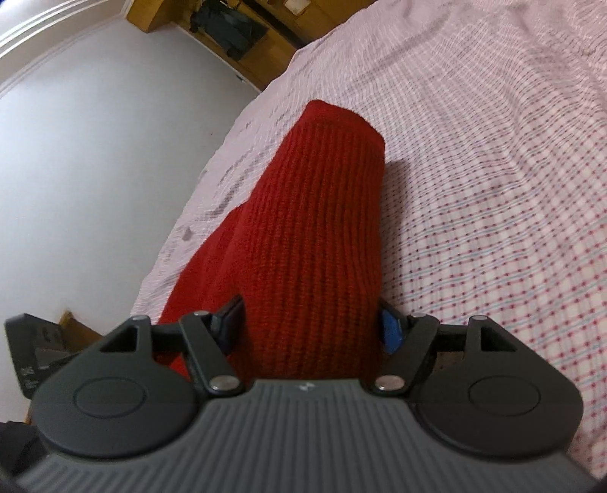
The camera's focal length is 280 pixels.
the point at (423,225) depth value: 175 millimetres.
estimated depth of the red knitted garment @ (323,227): 127 millimetres.
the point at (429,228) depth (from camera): 170 millimetres.
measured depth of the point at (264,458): 36 millimetres.
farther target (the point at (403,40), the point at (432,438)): The point at (403,40).
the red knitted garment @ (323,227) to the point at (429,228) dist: 83 millimetres.
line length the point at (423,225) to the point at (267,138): 537 millimetres.
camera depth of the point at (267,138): 636 millimetres.
